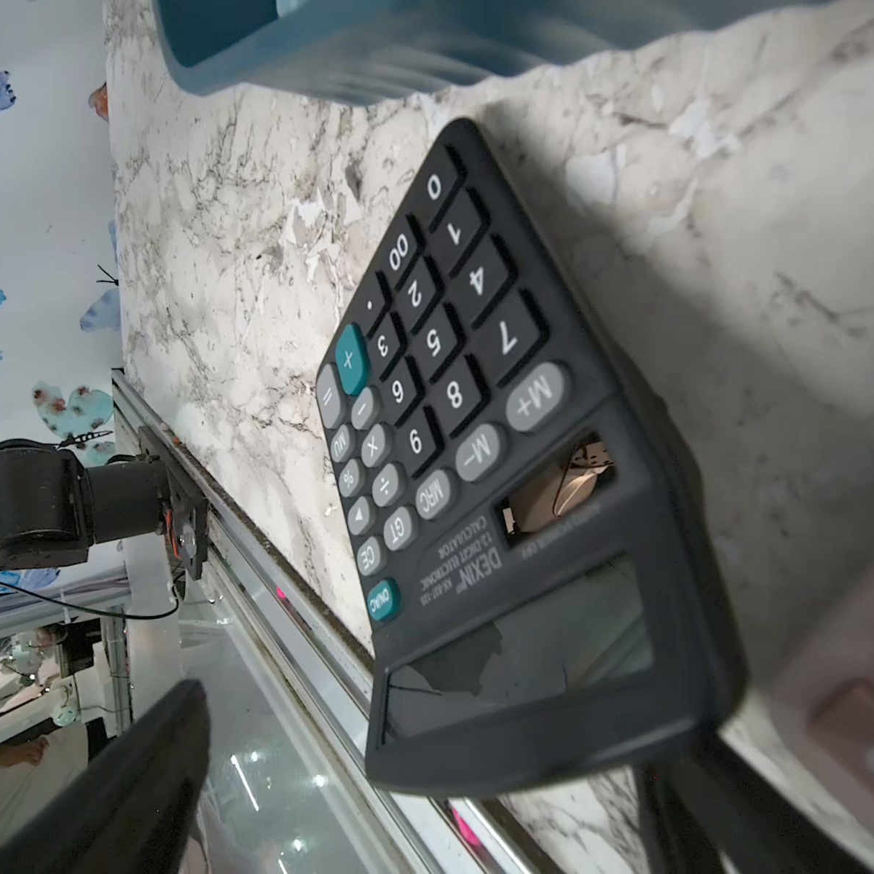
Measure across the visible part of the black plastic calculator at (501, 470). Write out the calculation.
Real size ≈ 14.2 cm
Edge pixels: (432, 147), (568, 777)
Apparent size = √((568 - 432)² + (777 - 147)²) = 645 px
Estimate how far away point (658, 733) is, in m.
0.075
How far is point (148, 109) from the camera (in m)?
0.418
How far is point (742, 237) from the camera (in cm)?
9.5
